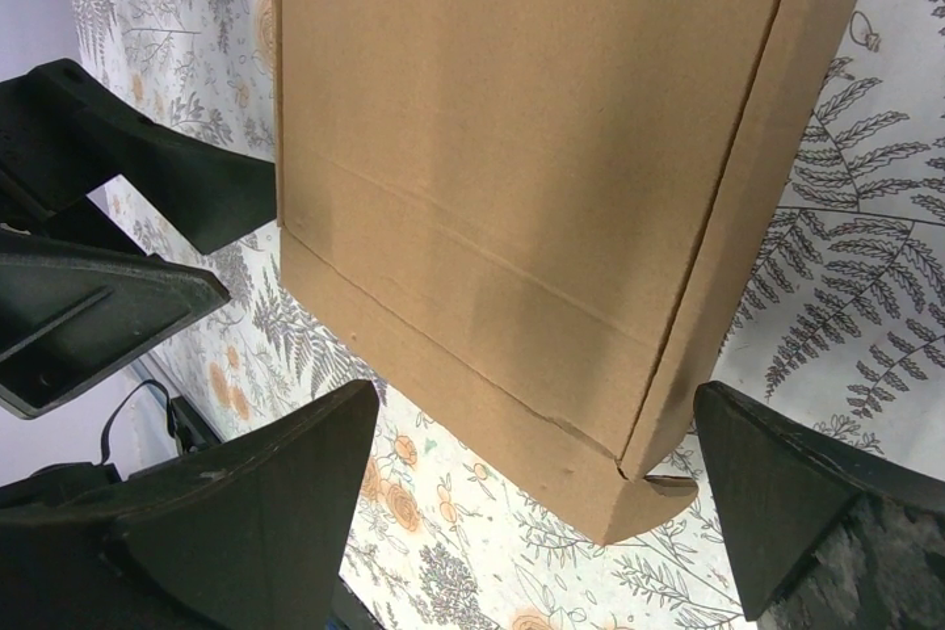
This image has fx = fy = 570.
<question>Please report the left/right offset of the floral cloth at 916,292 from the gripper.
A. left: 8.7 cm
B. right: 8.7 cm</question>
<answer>B.</answer>
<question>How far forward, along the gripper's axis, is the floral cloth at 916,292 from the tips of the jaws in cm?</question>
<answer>0.5 cm</answer>
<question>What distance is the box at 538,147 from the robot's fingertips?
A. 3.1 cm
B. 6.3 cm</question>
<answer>B.</answer>
